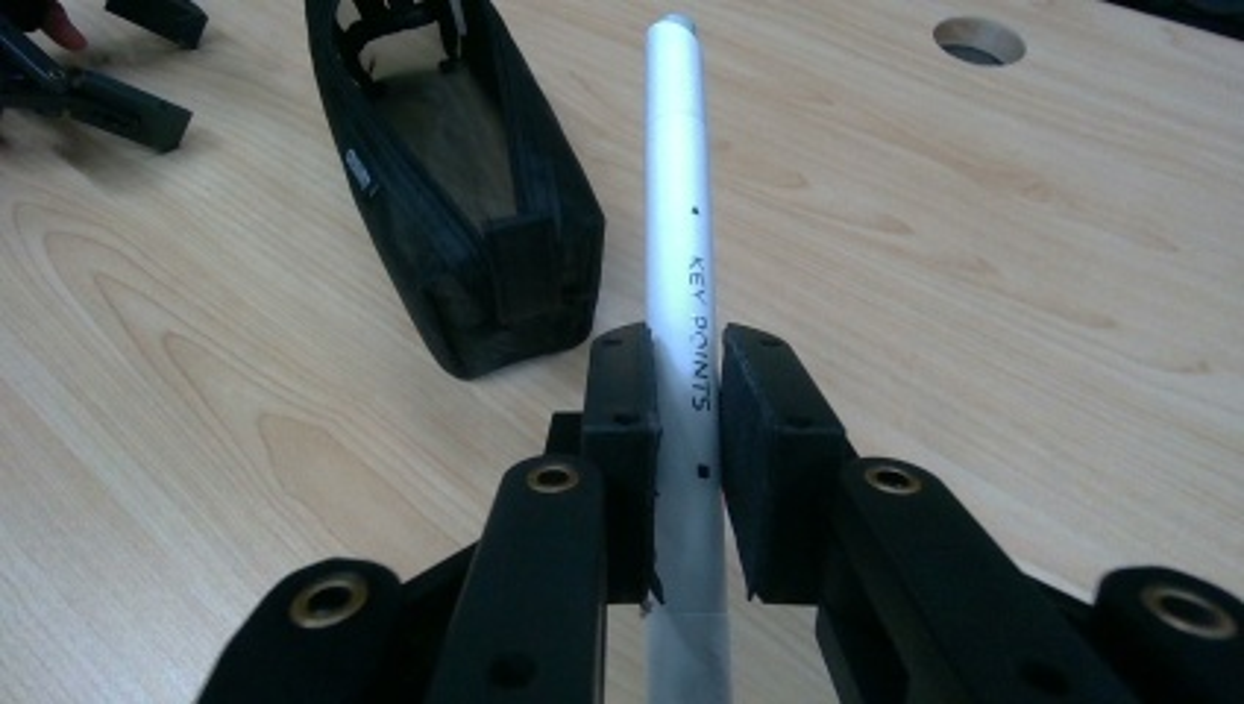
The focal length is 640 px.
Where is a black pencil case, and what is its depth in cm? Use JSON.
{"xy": [465, 171], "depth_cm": 29.2}
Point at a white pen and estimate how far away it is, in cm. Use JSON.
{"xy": [688, 626], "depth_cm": 8.9}
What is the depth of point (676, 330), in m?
0.105
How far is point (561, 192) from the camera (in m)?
0.195
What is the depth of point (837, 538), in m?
0.075
